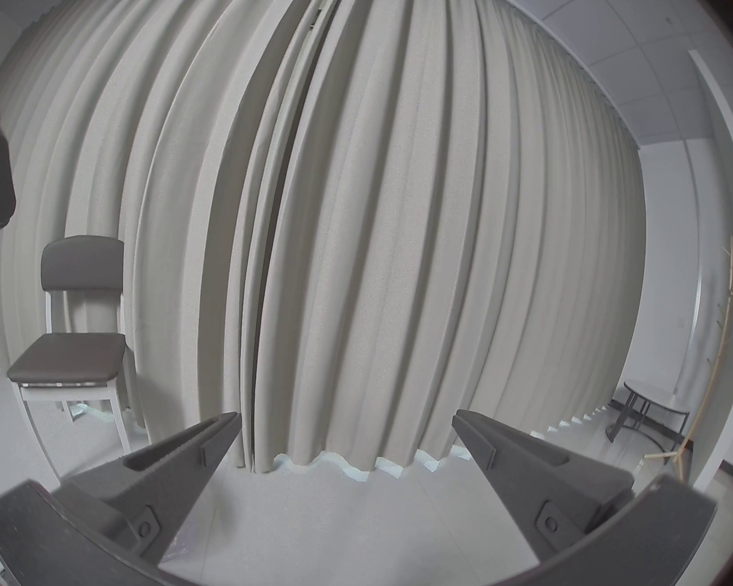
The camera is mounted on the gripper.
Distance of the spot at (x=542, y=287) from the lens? The spot at (x=542, y=287) is at a depth of 95 cm.
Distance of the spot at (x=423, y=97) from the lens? The spot at (x=423, y=97) is at a depth of 69 cm.
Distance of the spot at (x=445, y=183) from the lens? The spot at (x=445, y=183) is at a depth of 75 cm.
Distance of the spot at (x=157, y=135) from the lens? The spot at (x=157, y=135) is at a depth of 47 cm.
